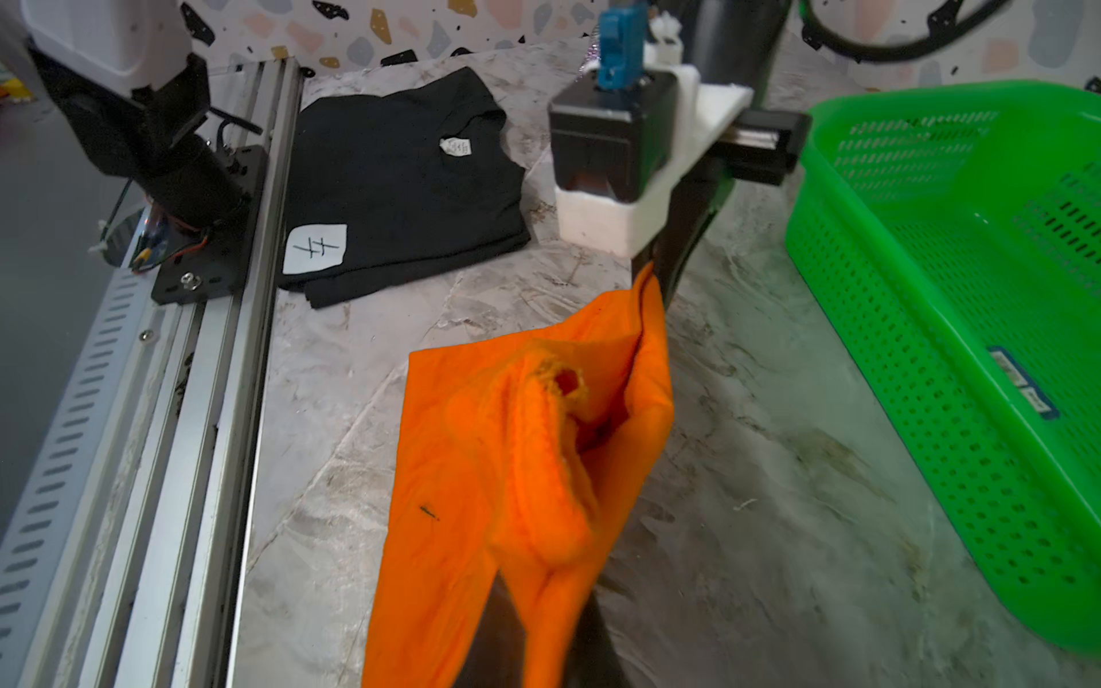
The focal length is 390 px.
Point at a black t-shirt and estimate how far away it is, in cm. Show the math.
Pixel: (426, 206)
Opposite edges: (284, 213), (503, 151)
Apparent size = sqrt((503 - 284)^2 + (213 - 151)^2) = 228 px
True size ≈ 21.7 cm
Depth = focal length * true size / apparent size = 390 * 21.7 / 228 = 37.1 cm
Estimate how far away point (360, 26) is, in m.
0.55
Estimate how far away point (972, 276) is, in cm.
33.5
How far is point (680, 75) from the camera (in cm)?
11.2
